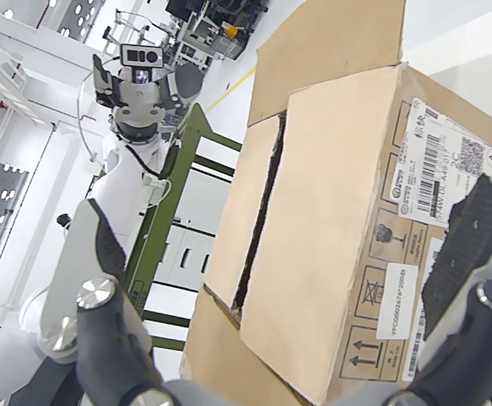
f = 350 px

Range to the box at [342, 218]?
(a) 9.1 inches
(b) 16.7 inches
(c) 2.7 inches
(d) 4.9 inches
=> (a) 9.1 inches
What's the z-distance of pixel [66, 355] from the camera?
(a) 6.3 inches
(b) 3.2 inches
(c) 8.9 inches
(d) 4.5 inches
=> (b) 3.2 inches
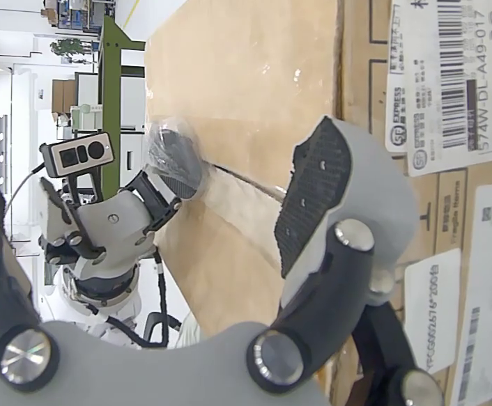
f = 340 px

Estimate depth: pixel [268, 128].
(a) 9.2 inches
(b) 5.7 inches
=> (b) 5.7 inches
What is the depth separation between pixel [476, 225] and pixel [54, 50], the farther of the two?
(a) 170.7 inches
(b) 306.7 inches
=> (a) 170.7 inches
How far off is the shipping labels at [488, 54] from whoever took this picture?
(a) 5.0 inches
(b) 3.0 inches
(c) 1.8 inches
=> (a) 5.0 inches
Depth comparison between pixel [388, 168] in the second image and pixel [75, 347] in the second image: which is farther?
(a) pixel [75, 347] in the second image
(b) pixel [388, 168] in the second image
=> (b) pixel [388, 168] in the second image
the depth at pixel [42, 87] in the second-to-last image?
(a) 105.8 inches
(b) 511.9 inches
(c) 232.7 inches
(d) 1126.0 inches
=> (c) 232.7 inches
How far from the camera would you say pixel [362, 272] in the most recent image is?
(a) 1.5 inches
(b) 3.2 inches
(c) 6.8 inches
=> (b) 3.2 inches
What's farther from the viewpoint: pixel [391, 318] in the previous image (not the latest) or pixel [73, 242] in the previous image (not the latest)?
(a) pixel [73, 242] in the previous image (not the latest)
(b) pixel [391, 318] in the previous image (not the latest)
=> (b) pixel [391, 318] in the previous image (not the latest)
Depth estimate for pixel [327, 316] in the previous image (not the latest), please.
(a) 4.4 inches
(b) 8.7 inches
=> (b) 8.7 inches
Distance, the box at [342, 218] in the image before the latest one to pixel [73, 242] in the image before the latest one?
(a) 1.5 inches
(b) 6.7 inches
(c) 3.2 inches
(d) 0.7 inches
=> (b) 6.7 inches
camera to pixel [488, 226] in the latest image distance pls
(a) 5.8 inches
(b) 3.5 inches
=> (a) 5.8 inches
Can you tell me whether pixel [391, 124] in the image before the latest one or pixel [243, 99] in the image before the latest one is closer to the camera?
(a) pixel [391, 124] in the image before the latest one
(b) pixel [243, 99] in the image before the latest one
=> (a) pixel [391, 124] in the image before the latest one
